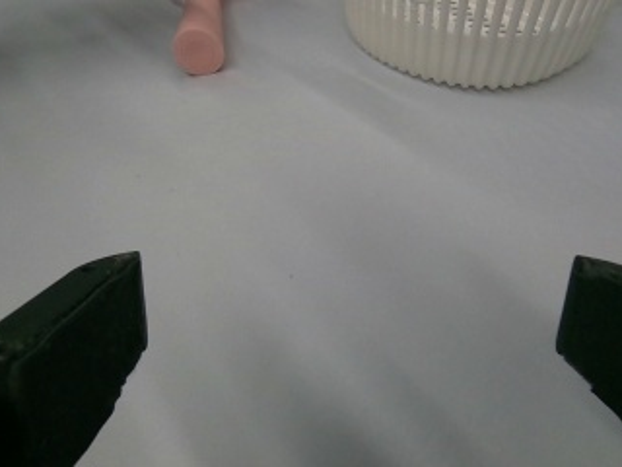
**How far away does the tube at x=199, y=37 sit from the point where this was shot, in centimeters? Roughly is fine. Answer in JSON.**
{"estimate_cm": 25}

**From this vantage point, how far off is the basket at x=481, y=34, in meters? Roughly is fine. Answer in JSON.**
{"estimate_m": 0.20}

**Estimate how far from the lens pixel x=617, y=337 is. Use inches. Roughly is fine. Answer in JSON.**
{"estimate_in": 3}

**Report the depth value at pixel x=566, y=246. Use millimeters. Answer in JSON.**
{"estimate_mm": 163}

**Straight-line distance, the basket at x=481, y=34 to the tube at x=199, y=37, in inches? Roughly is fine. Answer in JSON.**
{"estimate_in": 6}

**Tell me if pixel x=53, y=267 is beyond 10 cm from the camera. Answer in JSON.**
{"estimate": true}

